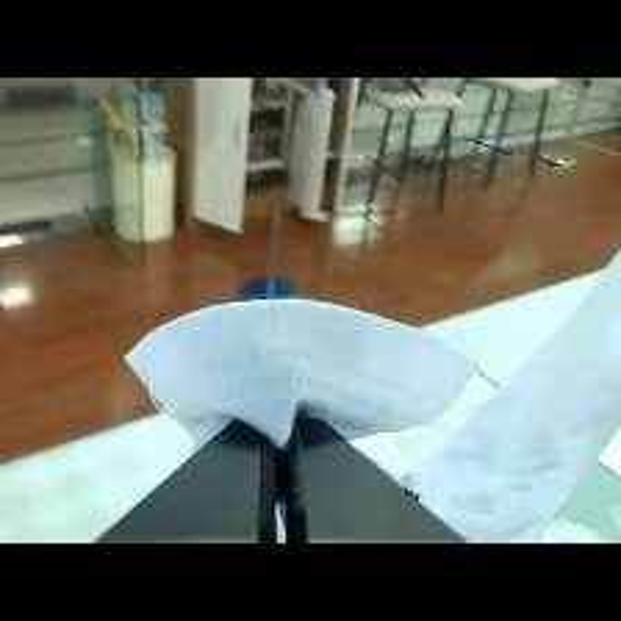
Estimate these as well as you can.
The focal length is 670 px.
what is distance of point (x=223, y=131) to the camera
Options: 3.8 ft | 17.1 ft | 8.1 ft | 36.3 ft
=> 8.1 ft
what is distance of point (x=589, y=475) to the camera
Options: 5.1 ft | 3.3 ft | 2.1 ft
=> 3.3 ft
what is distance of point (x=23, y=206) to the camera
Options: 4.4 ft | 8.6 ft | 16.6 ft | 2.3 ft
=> 8.6 ft
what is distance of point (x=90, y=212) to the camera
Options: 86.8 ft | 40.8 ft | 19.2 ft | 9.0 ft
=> 9.0 ft
